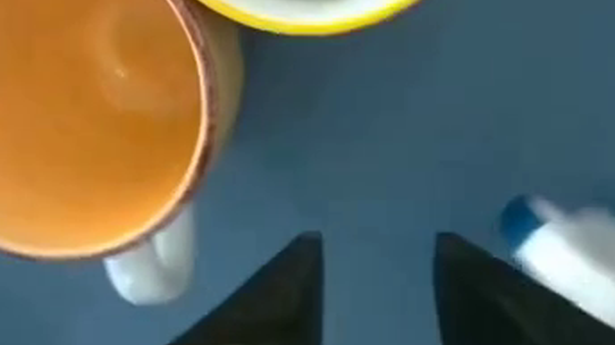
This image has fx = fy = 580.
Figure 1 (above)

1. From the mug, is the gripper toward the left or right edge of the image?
right
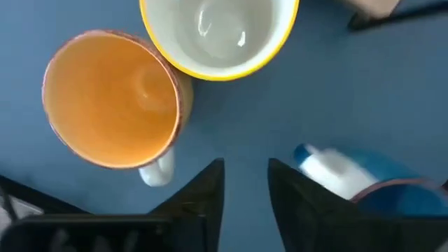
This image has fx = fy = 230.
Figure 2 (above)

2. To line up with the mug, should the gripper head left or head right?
left
